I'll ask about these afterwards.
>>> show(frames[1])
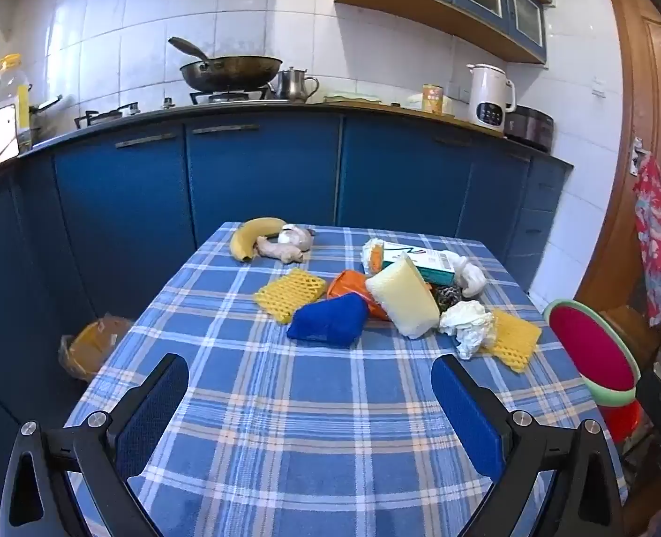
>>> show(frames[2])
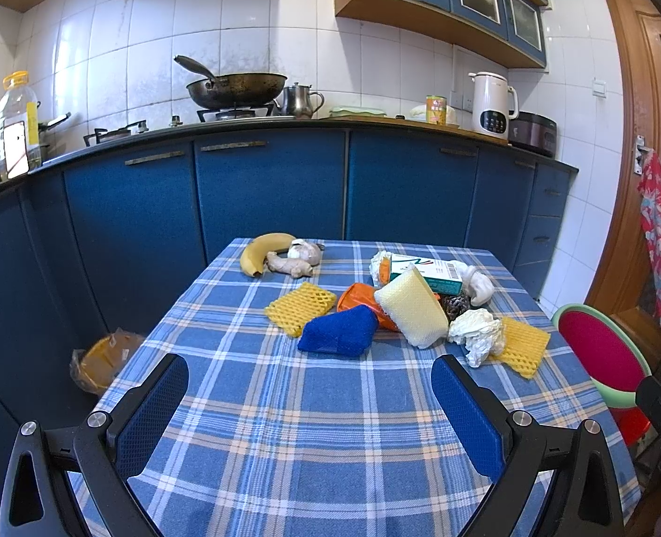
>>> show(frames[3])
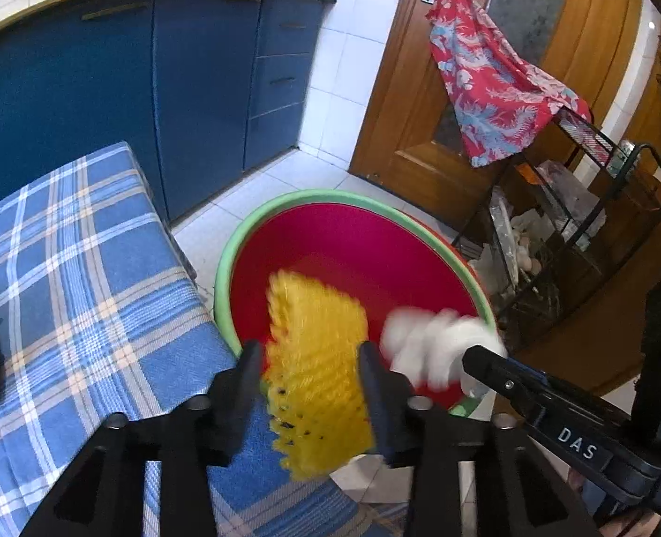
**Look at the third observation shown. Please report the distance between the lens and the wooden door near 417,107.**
roughly 96.1 cm

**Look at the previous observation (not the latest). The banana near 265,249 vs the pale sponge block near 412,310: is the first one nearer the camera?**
no

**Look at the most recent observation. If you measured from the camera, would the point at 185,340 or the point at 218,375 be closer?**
the point at 218,375

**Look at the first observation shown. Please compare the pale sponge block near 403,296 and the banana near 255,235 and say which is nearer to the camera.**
the pale sponge block

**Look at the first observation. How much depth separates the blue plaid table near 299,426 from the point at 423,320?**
roughly 9.1 cm

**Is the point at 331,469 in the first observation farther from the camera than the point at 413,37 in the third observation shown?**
no

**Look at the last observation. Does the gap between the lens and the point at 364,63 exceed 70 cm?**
yes

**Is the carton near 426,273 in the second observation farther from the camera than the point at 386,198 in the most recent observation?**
no

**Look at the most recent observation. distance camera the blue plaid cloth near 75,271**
roughly 15.2 cm

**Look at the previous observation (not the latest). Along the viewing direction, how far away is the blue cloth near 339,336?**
roughly 28.1 cm

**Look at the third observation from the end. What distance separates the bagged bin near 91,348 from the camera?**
roughly 60.0 cm

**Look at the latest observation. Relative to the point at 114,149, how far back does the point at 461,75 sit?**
roughly 40.0 cm

